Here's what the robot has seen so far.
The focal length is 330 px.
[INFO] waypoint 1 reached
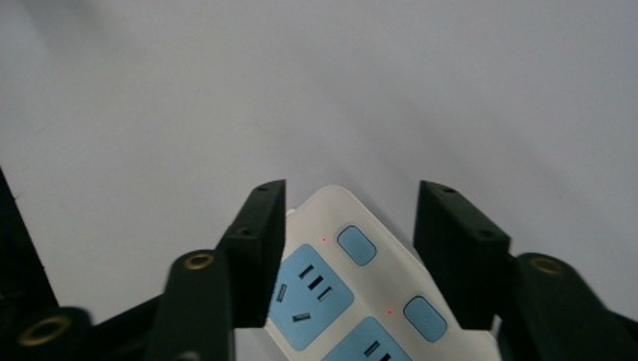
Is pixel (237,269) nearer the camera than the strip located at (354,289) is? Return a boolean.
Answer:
true
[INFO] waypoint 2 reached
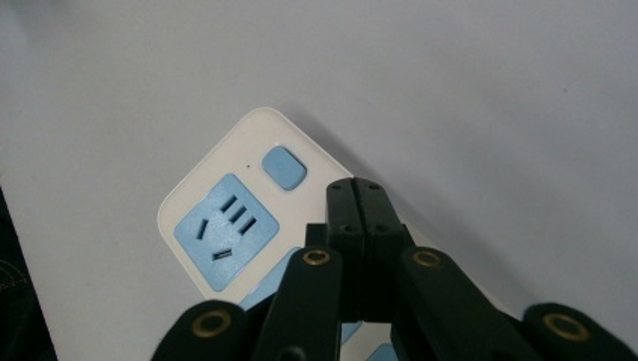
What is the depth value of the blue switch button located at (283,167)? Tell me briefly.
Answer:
I'd estimate 4.9 inches.
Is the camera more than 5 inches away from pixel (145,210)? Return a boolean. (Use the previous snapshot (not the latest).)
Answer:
true
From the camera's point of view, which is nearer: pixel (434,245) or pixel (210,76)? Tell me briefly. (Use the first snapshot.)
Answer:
It looks like pixel (434,245) is nearer.
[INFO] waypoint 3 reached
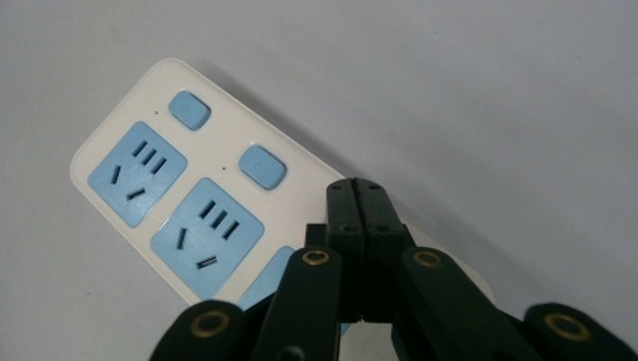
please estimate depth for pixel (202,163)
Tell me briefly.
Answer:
Its depth is about 5.0 inches.
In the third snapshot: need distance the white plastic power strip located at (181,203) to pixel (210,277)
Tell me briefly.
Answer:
approx 1.2 inches
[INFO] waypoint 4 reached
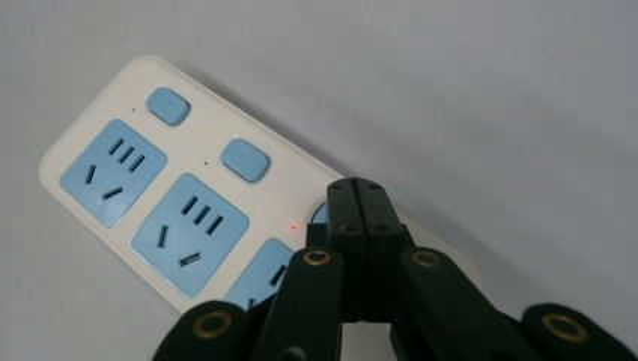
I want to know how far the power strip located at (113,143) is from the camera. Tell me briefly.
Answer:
Roughly 5.1 inches.
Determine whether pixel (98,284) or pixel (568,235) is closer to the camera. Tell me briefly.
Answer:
Pixel (568,235) is in front.
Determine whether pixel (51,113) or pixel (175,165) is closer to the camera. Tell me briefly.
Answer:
pixel (175,165)
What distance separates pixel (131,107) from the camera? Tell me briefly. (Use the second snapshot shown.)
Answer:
7.9 inches.
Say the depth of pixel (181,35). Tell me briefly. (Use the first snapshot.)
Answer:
The depth is 9.3 inches.
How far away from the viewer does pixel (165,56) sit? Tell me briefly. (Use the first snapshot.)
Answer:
It's 9.1 inches away.
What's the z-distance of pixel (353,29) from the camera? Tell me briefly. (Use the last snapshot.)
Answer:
Somewhere near 6.4 inches.
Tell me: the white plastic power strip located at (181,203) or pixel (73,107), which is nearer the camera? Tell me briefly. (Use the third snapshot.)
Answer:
The nearer one is the white plastic power strip located at (181,203).
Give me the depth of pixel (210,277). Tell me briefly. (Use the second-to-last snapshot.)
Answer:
4.6 inches, roughly.
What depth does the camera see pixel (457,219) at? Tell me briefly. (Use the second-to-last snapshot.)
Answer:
Around 5.3 inches.
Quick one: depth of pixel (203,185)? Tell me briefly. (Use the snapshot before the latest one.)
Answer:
Estimated at 4.9 inches.
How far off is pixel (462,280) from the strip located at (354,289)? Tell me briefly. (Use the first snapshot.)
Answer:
roughly 3.0 inches
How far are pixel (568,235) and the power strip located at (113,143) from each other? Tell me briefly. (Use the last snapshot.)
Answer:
Roughly 7.2 inches in a straight line.
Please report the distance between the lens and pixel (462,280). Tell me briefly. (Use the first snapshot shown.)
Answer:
It's 3.0 inches away.
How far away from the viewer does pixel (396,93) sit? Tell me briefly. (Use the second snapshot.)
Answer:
It's 6.0 inches away.
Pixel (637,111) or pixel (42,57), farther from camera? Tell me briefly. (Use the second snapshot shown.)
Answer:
That's pixel (42,57).
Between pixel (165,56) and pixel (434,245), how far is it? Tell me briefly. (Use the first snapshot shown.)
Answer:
Around 8.9 inches, point to point.
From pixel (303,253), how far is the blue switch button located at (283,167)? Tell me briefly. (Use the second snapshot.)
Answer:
I get 2.3 inches.
